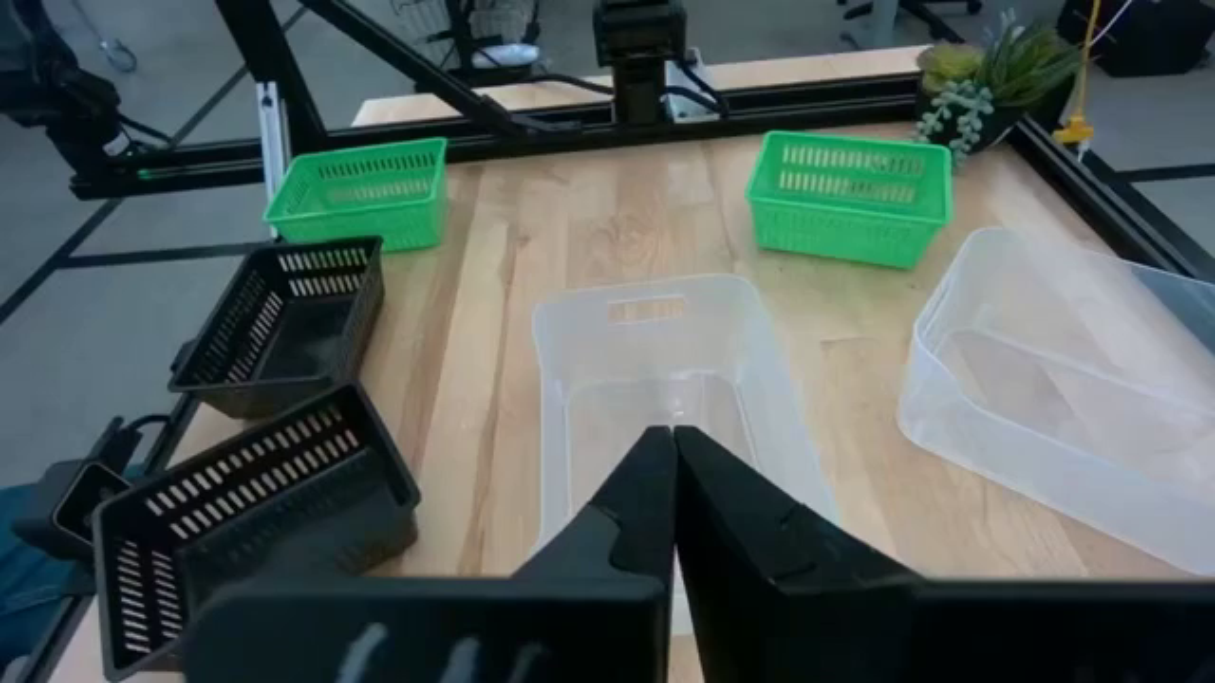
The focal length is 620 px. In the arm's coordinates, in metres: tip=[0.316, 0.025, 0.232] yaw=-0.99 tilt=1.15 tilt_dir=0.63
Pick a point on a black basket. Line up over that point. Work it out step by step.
Black basket: at (289, 503)
Spot straight below the gripper: below the image
Error right in the image ≈ -0.237 m
Error up in the image ≈ 0.139 m
Image right, in the arm's axes = (cos(yaw), sin(yaw)) = (cos(-0.99), sin(-0.99)) = (0.549, -0.836)
Image up, in the arm's axes = (-sin(yaw), cos(yaw)) = (0.836, 0.549)
Move = error right × image right + error up × image up = -0.237 × (0.549, -0.836) + 0.139 × (0.836, 0.549) = (-0.014, 0.274) m
Target = tip + move = (0.316, 0.025) + (-0.014, 0.274) = (0.302, 0.299) m
Length of the move = √((-0.014)² + 0.274²) = 0.274 m
Already lined up (within 0.02 m)? 0.274 ≥ 0.02, so no
